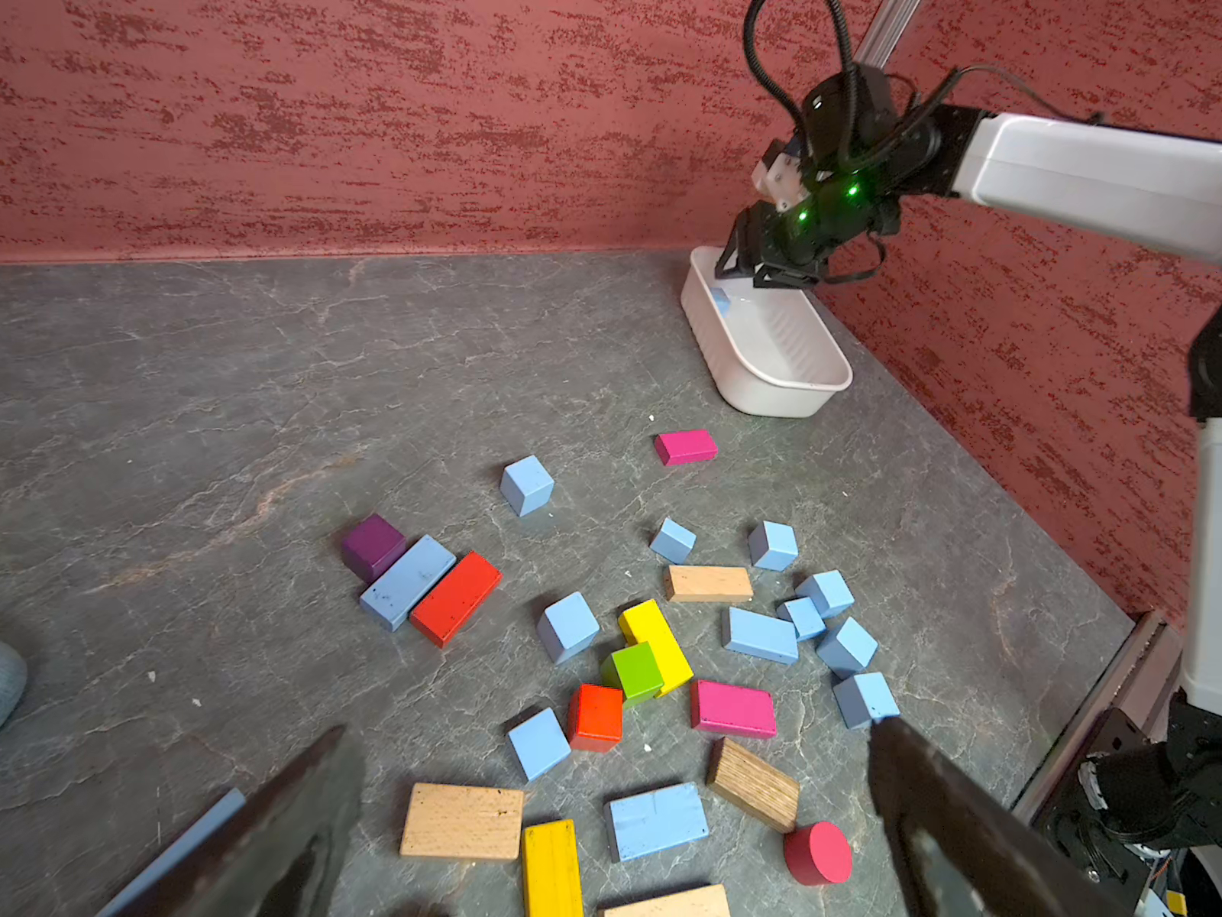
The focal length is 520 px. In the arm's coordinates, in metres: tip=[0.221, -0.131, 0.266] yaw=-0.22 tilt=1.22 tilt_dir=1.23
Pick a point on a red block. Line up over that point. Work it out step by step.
Red block: at (471, 581)
Going straight down, the gripper lands at: (470, 880)
Offset right in the picture ≈ -0.029 m
Offset up in the picture ≈ 0.157 m
Picture right, in the arm's axes = (cos(yaw), sin(yaw)) = (cos(-0.22), sin(-0.22)) = (0.976, -0.218)
Picture up, in the arm's axes = (-sin(yaw), cos(yaw)) = (0.218, 0.976)
Move = offset right × picture right + offset up × picture up = -0.029 × (0.976, -0.218) + 0.157 × (0.218, 0.976) = (0.006, 0.160) m
New position = tip + move = (0.221, -0.131) + (0.006, 0.160) = (0.227, 0.029) m
Distance to move = √(0.006² + 0.160²) = 0.160 m
Lined up to begin with (within 0.02 m)? 0.160 ≥ 0.02, so no
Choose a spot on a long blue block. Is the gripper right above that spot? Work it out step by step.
Long blue block: at (756, 635)
Going straight down, the gripper lands at: (470, 880)
Offset right in the picture ≈ 0.197 m
Offset up in the picture ≈ 0.150 m
Picture right, in the arm's axes = (cos(yaw), sin(yaw)) = (cos(-0.22), sin(-0.22)) = (0.976, -0.218)
Picture up, in the arm's axes = (-sin(yaw), cos(yaw)) = (0.218, 0.976)
Move = offset right × picture right + offset up × picture up = 0.197 × (0.976, -0.218) + 0.150 × (0.218, 0.976) = (0.225, 0.103) m
New position = tip + move = (0.221, -0.131) + (0.225, 0.103) = (0.446, -0.028) m
Distance to move = √(0.225² + 0.103²) = 0.247 m
Lined up (within 0.02 m)? 0.247 ≥ 0.02, so no
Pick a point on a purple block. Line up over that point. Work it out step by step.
Purple block: at (374, 545)
Going straight down, the gripper lands at: (470, 880)
Offset right in the picture ≈ -0.096 m
Offset up in the picture ≈ 0.163 m
Picture right, in the arm's axes = (cos(yaw), sin(yaw)) = (cos(-0.22), sin(-0.22)) = (0.976, -0.218)
Picture up, in the arm's axes = (-sin(yaw), cos(yaw)) = (0.218, 0.976)
Move = offset right × picture right + offset up × picture up = -0.096 × (0.976, -0.218) + 0.163 × (0.218, 0.976) = (-0.058, 0.180) m
New position = tip + move = (0.221, -0.131) + (-0.058, 0.180) = (0.163, 0.049) m
Distance to move = √((-0.058)² + 0.180²) = 0.189 m
Lined up to begin with (within 0.02 m)? 0.189 ≥ 0.02, so no
